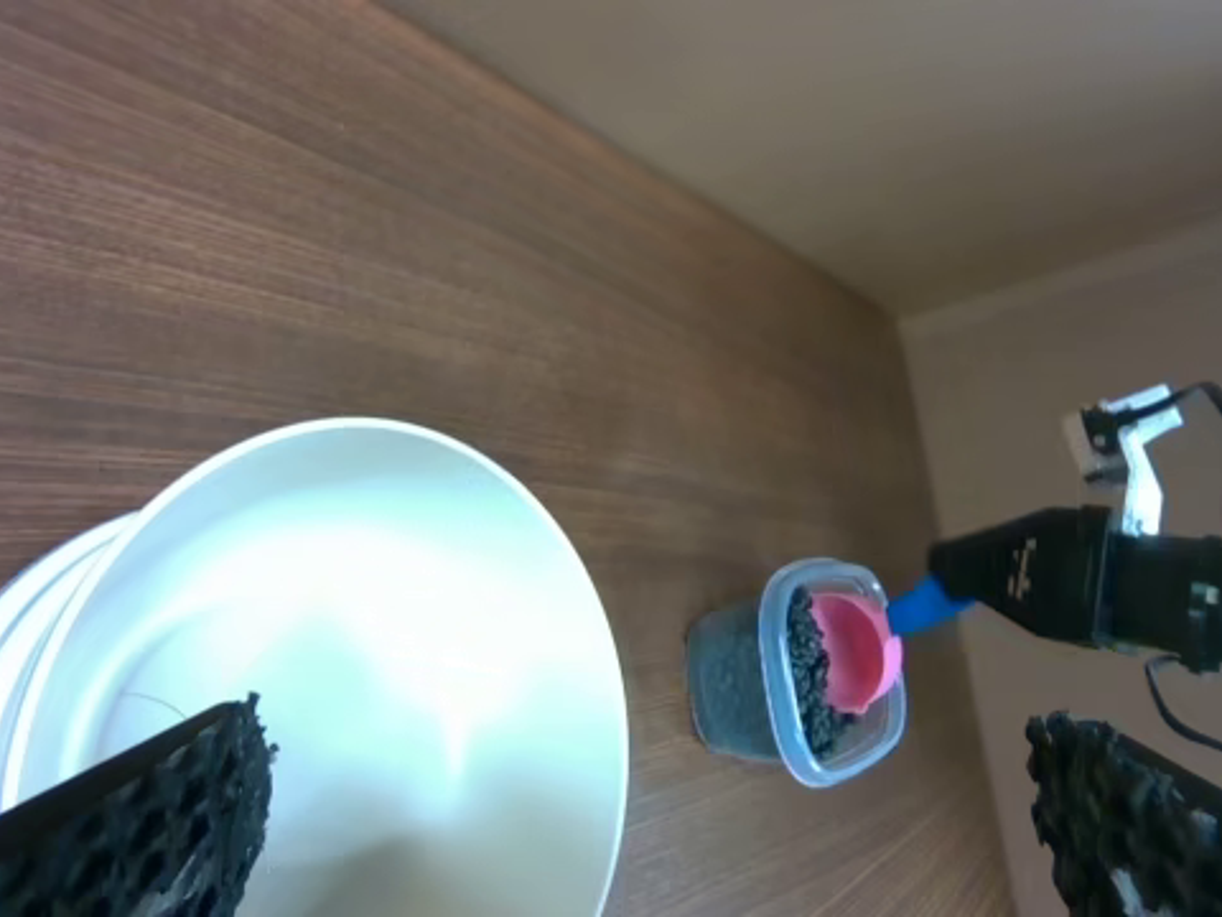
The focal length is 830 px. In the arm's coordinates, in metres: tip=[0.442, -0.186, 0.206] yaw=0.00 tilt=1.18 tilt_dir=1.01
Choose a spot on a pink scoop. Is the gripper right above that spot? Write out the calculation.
Pink scoop: pixel (864, 650)
Going straight down, the gripper lands at: (14, 803)
Offset right in the image ≈ 0.393 m
Offset up in the image ≈ 0.104 m
Image right, in the arm's axes = (cos(yaw), sin(yaw)) = (cos(0.00), sin(0.00)) = (1.000, 0.000)
Image up, in the arm's axes = (-sin(yaw), cos(yaw)) = (0.000, 1.000)
Move = offset right × image right + offset up × image up = 0.393 × (1.000, 0.000) + 0.104 × (0.000, 1.000) = (0.393, 0.104) m
Target = tip + move = (0.442, -0.186) + (0.393, 0.104) = (0.835, -0.082) m
Distance to move = √(0.393² + 0.104²) = 0.407 m
Lined up (within 0.02 m)? 0.407 ≥ 0.02, so no
